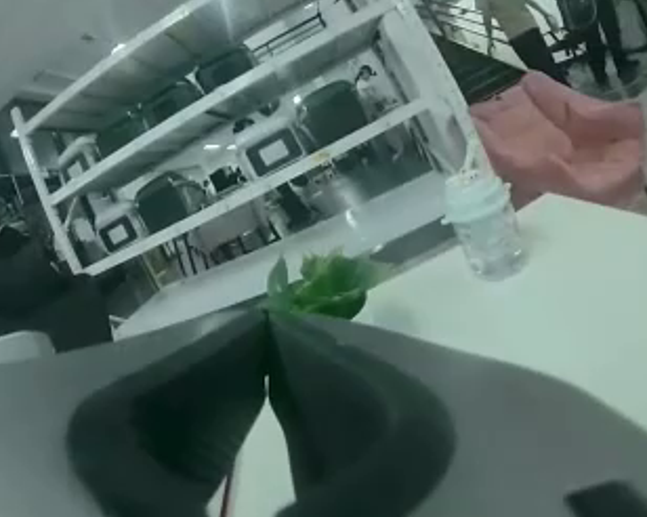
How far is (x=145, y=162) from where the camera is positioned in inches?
59.26

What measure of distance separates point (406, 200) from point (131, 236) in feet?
4.654

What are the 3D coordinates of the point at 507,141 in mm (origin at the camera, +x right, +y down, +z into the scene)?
(911, -506, 1398)

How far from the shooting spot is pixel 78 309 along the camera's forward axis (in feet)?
2.270

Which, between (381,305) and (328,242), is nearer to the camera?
(381,305)

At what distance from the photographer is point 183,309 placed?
148.6 centimetres

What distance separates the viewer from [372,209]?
169.6 cm

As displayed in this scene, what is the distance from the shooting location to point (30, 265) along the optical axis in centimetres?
66.0

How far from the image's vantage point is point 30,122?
1098mm

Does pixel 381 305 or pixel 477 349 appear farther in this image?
pixel 381 305

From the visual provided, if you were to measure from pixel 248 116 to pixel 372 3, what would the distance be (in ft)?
3.272

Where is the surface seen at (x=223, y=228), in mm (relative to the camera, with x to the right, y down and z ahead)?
(-892, -249, 2776)

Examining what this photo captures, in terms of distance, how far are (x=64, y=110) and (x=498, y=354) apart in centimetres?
189.3

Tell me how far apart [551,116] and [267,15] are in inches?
64.37

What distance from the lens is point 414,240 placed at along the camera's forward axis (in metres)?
1.917

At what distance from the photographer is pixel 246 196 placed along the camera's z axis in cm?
123.5

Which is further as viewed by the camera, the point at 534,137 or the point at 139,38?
the point at 534,137

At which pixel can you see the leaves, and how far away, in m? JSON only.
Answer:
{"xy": [322, 286], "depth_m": 0.476}
